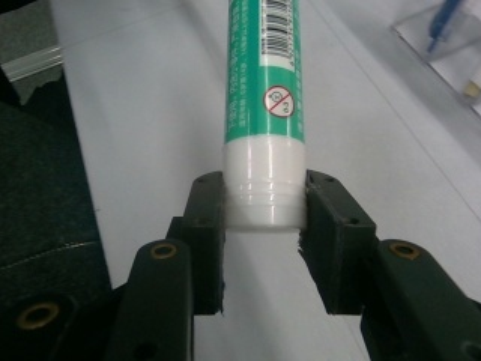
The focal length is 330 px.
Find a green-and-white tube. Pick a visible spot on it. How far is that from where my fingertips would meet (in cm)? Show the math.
Where the fingertips would meet: pixel (259, 205), depth ~ 11.2 cm
Green-and-white tube: pixel (263, 148), depth ~ 9.3 cm
Forward = object depth - fingertip depth = 9.3 - 11.2 = -1.9 cm
Right of the fingertips ~ 0.0 cm
Down from the fingertips ~ -1.8 cm
Distance = sqrt(forward**2 + right**2 + down**2) = sqrt((-1.9)**2 + 0.0**2 + (-1.8)**2) = 2.6 cm
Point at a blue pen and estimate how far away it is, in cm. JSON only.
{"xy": [439, 26], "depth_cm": 20.5}
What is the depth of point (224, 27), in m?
0.26
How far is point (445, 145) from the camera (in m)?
0.20
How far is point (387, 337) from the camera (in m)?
0.07
